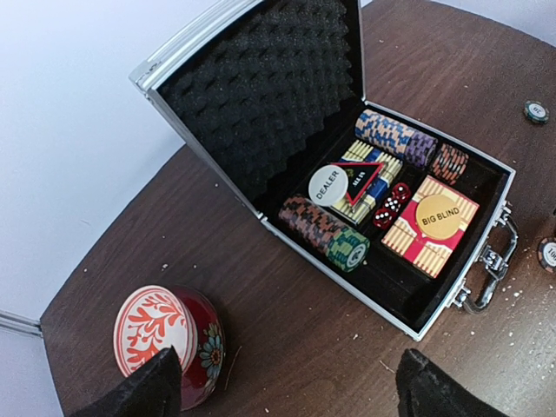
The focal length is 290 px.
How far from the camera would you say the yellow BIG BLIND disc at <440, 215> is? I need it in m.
Maybe 0.259 metres.
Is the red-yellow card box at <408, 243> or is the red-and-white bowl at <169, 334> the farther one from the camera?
the red-and-white bowl
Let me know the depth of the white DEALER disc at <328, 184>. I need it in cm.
It's about 31.0 centimetres away.
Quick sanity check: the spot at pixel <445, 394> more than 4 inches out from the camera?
no
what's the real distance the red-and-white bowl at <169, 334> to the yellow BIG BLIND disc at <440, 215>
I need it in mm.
They're about 328 millimetres apart.
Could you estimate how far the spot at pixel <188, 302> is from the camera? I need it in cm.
29.8 centimetres.
